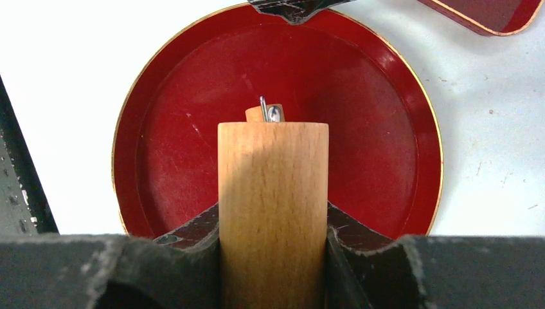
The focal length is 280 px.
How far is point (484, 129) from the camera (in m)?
0.273
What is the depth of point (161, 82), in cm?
27.2
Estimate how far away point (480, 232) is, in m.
0.277
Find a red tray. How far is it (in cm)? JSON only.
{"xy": [322, 67], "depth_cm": 27.1}
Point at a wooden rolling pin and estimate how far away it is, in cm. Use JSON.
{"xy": [271, 152], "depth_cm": 7.8}
